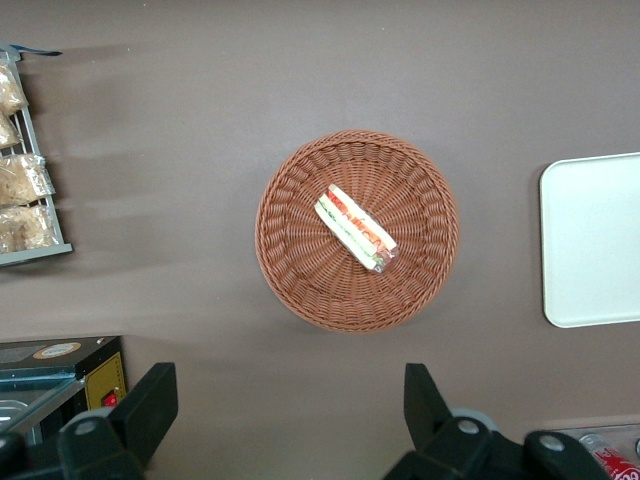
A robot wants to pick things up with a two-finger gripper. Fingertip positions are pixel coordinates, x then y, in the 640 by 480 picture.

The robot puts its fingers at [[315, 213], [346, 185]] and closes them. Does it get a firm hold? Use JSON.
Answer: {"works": false, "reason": "off_balance"}

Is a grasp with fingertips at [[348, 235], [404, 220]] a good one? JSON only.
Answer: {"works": false, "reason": "slips"}

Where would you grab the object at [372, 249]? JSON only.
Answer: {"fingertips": [[342, 256], [388, 221]]}

